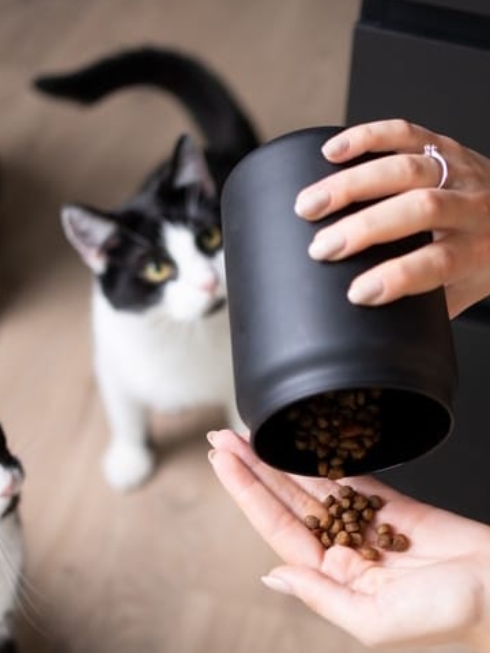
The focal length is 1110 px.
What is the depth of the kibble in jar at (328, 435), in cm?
71.4
